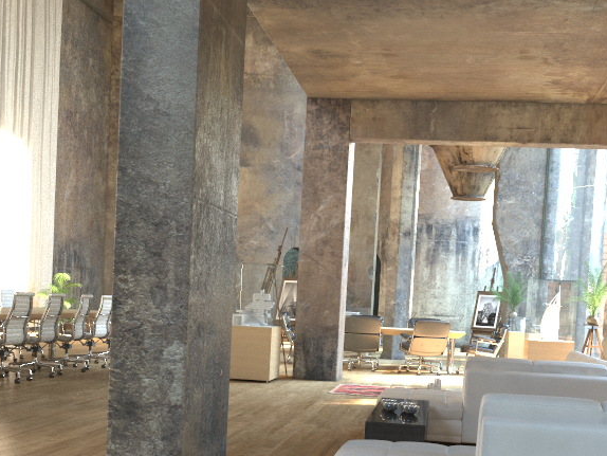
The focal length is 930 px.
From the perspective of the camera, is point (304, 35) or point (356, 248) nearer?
point (304, 35)

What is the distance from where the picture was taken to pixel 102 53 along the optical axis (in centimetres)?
2729

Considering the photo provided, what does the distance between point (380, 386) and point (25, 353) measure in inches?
242

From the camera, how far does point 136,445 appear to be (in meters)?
5.15

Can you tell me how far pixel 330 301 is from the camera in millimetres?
12775

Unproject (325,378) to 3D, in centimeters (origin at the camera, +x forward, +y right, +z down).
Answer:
(1270, 30, 207)

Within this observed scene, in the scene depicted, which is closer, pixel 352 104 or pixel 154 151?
pixel 154 151

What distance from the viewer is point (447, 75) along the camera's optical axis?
11.4 m

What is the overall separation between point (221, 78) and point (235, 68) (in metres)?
0.37

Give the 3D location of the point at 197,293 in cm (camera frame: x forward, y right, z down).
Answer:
(536, -61, 38)

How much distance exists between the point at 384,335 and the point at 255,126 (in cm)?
1010

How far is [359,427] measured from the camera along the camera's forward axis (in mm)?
8024

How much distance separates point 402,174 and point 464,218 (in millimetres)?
7621

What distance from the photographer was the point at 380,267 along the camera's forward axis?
26.8m

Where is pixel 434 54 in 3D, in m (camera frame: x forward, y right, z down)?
(10.55, 1.43, -1.87)

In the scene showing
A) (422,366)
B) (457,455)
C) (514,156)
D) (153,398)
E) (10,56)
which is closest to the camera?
(457,455)

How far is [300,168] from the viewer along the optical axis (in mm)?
27371

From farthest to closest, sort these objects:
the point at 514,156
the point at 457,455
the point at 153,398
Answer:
the point at 514,156 → the point at 153,398 → the point at 457,455

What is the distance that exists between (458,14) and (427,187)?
17.1m

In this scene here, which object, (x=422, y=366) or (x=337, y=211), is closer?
(x=337, y=211)

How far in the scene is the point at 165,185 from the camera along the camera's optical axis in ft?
17.2

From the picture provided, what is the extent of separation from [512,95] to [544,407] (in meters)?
8.76

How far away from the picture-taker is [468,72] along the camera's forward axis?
36.9ft
